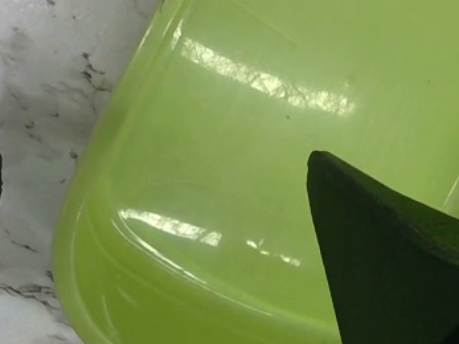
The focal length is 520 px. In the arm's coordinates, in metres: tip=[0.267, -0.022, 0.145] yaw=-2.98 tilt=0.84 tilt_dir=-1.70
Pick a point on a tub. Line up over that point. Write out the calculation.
Tub: at (344, 37)
Where the gripper would land: (105, 126)
Error right in the image ~ 0.157 m
Error up in the image ~ 0.041 m
Image right, in the arm's axes = (cos(yaw), sin(yaw)) = (cos(-2.98), sin(-2.98)) = (-0.987, -0.161)
Image up, in the arm's axes = (-sin(yaw), cos(yaw)) = (0.161, -0.987)
Move = error right * image right + error up * image up = 0.157 * (-0.987, -0.161) + 0.041 * (0.161, -0.987) = (-0.148, -0.066) m
Target = tip + move = (0.267, -0.022) + (-0.148, -0.066) = (0.119, -0.088) m
Length of the move = sqrt((-0.148)**2 + (-0.066)**2) = 0.162 m
Lined up already (within 0.02 m)? 0.162 >= 0.02, so no
